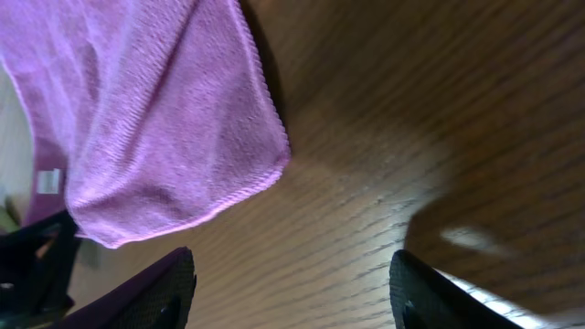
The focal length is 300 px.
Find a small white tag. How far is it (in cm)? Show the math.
Position in the image: (47, 177)
Endpoints: (48, 171), (48, 194)
Apparent size = 194 - 171 = 23 px
Real size ≈ 1.9 cm
Depth = focal length · real size / apparent size = 300 · 1.9 / 23 = 24.8 cm
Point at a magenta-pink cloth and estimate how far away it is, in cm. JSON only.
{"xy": [134, 71], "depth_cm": 12.8}
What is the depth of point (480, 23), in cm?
7.4
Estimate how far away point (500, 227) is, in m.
0.082
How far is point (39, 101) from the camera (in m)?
0.249
